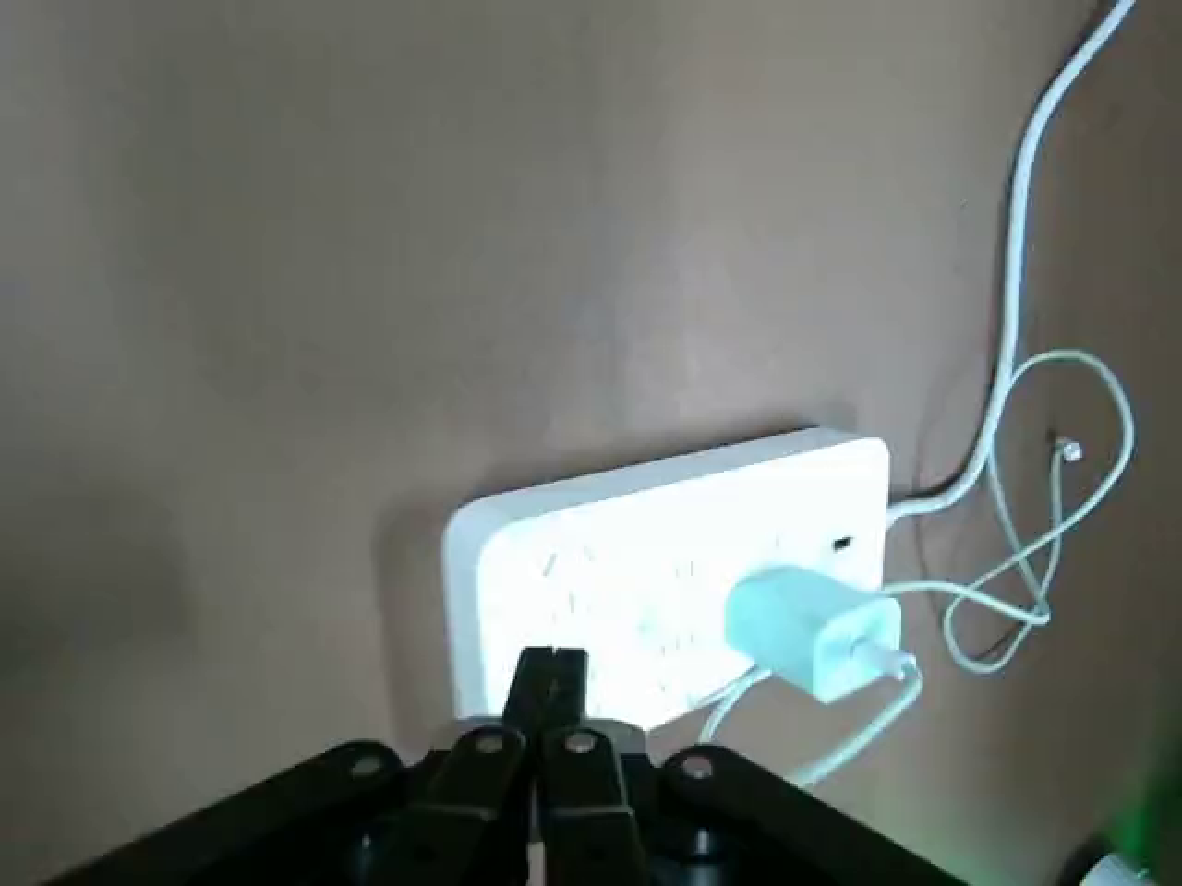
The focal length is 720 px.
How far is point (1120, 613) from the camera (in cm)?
53.7
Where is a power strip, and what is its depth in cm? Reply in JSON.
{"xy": [617, 563], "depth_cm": 22.1}
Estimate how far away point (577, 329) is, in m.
0.232
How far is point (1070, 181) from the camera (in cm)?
38.6
